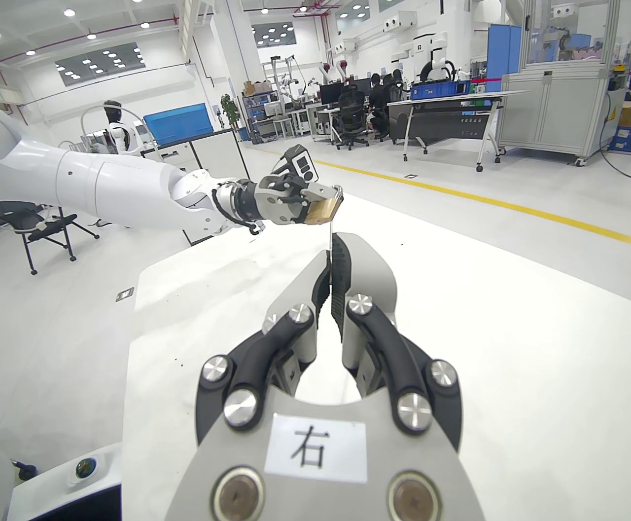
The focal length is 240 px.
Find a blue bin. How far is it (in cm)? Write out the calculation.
Position in the image: (189, 122)
Endpoints: (151, 131), (208, 116)
Apparent size = sqrt((208 - 151)**2 + (131 - 116)**2) = 59 px
Real size ~ 51.4 cm
Distance from the camera = focal length * real size / apparent size = 240 * 51.4 / 59 = 209.1 cm
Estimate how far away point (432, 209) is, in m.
2.07
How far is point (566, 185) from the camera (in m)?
1.91
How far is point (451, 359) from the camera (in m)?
0.25
